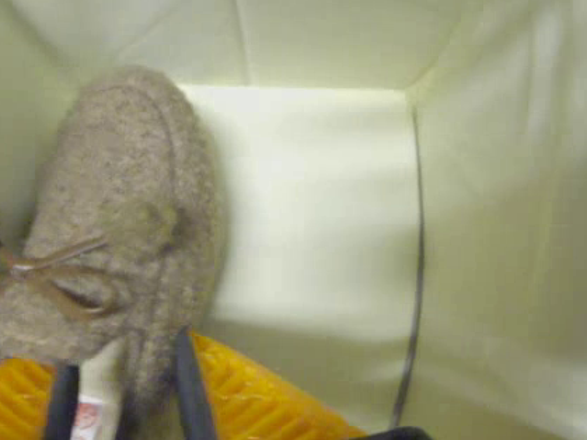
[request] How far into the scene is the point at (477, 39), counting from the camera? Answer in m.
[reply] The depth is 0.159 m.
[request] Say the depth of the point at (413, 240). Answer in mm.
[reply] Close to 216 mm.
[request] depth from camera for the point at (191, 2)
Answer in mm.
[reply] I'd estimate 158 mm.
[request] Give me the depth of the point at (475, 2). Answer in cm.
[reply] Roughly 14.9 cm.
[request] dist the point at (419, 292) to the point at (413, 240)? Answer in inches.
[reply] Somewhere around 1.1 in.
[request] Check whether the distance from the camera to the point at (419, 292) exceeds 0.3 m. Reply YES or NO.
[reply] NO
